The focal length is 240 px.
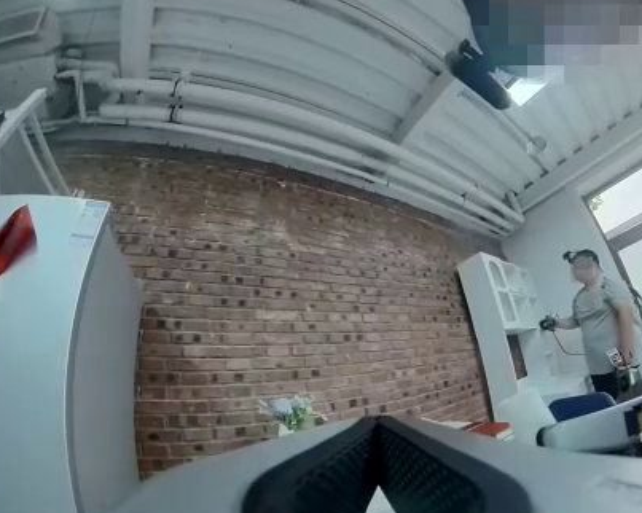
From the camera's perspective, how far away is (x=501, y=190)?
7.979 feet

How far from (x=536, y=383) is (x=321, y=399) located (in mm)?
1929

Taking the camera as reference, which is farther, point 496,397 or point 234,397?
point 496,397

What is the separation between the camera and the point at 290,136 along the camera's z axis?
1523mm

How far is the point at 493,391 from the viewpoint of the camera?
1.27 meters

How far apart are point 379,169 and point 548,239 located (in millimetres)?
2170

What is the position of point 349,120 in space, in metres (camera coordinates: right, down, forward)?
(0.197, -1.103, 1.867)

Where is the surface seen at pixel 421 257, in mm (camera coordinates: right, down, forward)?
(802, -11, 1838)

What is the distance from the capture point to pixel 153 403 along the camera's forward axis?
80.6cm

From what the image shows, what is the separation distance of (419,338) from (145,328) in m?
1.53

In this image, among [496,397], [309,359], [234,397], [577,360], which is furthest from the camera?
[577,360]

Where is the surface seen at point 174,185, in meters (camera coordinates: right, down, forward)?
(-0.866, -0.435, 1.373)

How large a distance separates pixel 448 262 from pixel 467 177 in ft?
3.58

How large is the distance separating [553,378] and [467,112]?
246.7 cm

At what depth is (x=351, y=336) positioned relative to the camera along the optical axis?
127.0cm

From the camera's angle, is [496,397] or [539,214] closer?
[496,397]

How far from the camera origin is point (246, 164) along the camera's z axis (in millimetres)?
1656

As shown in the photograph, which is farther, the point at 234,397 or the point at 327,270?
the point at 327,270

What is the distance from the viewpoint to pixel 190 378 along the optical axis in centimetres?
91.3

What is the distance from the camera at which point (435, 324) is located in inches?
60.53

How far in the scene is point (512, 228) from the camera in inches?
93.53

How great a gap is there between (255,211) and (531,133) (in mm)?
2562

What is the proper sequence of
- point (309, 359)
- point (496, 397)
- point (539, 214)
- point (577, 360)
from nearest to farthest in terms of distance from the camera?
point (309, 359), point (496, 397), point (577, 360), point (539, 214)
